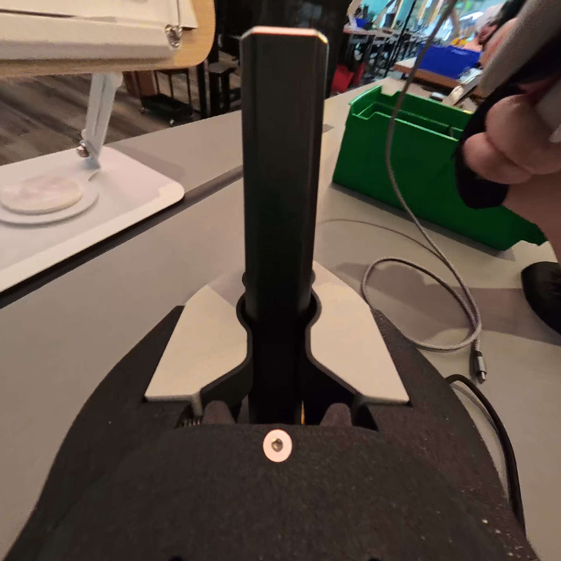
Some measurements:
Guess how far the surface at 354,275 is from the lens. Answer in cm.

24.9 cm

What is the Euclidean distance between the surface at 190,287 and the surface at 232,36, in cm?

290.9 cm

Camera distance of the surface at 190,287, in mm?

204 mm

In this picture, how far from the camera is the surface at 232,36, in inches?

82.5 in

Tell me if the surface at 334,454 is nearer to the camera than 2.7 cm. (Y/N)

N

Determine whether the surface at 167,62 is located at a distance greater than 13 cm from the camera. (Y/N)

Y

